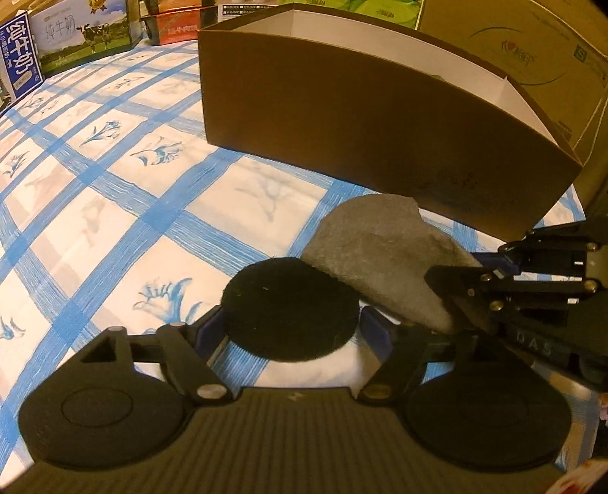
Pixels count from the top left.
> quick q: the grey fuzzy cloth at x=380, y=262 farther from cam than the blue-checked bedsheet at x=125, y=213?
No
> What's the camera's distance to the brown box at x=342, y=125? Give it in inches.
About 8.2 inches
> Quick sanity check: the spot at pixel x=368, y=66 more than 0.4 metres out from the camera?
No
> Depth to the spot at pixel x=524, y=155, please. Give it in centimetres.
About 16.0 centimetres
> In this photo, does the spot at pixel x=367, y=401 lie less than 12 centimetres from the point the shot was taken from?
Yes
